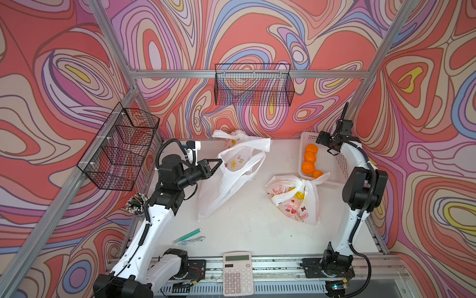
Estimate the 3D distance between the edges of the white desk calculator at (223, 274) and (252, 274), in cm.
11.9
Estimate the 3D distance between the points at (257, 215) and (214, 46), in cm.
82.9
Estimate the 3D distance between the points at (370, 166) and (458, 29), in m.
0.491
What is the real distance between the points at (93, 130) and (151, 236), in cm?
50.2
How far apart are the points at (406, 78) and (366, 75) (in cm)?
20.9
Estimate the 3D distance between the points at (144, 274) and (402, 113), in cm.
104.2
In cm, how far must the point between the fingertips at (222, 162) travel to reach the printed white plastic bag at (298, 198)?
39.8
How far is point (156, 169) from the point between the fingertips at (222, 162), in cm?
24.4
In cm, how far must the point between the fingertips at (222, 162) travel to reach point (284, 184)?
32.3
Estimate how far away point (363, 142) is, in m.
0.979
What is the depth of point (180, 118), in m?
1.137
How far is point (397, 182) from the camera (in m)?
0.768
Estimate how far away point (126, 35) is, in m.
0.792
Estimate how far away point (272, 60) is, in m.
0.896
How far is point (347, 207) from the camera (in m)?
0.600
